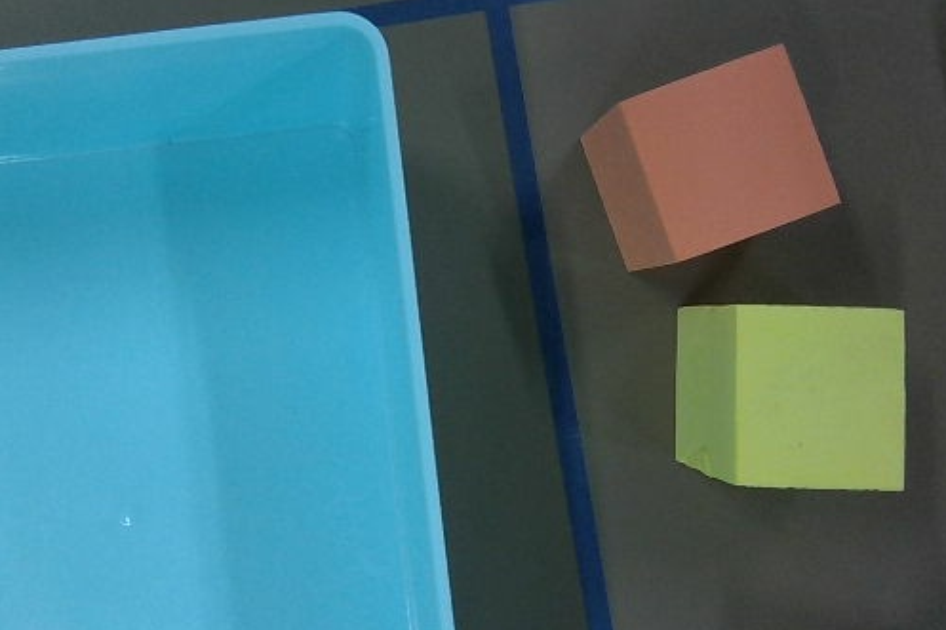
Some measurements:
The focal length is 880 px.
### Any idea how wide the orange cube is?
About 80 millimeters.

### What's the range from the camera to the orange cube?
About 314 millimeters.

